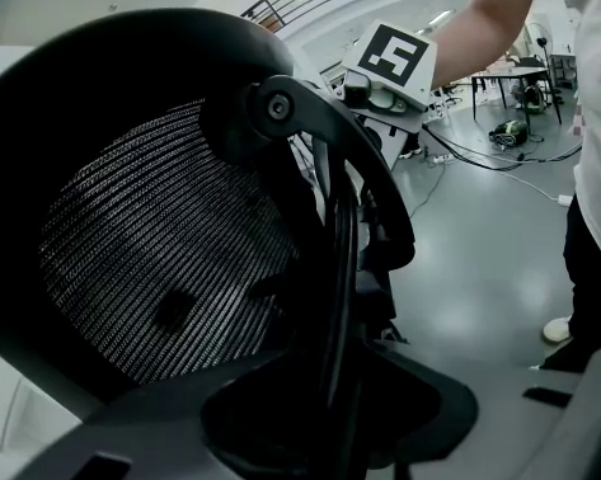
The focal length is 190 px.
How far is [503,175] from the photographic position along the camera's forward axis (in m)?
0.979

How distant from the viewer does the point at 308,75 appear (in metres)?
2.600

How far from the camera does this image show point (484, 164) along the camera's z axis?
1190 mm

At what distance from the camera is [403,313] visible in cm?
92.5
